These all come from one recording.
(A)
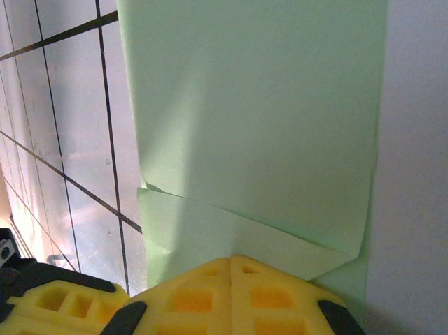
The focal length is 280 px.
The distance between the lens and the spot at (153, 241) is 132 millimeters.
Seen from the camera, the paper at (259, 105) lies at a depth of 74 millimeters.
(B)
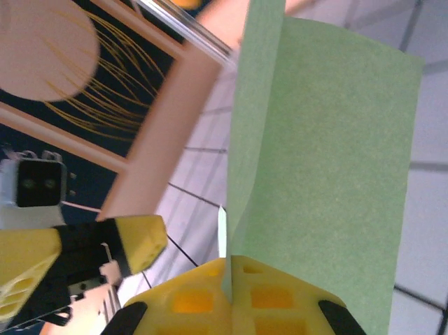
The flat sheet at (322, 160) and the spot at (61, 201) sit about 229 millimeters from each other.
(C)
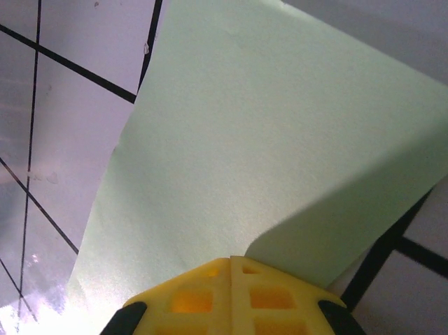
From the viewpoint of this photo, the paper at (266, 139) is 82 millimeters away.
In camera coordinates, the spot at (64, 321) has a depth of 186 millimeters.
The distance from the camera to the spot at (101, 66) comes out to 126 millimeters.
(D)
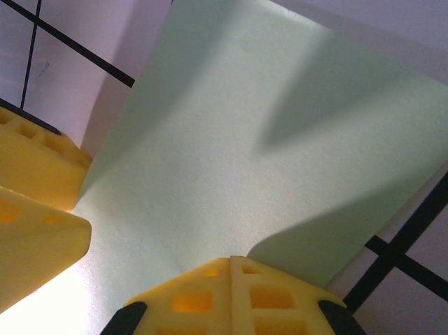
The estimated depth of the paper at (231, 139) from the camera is 91 millimeters.
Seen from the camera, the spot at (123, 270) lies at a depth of 125 millimeters.
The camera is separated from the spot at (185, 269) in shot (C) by 109 millimeters.
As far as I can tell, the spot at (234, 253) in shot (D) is 94 millimeters from the camera.
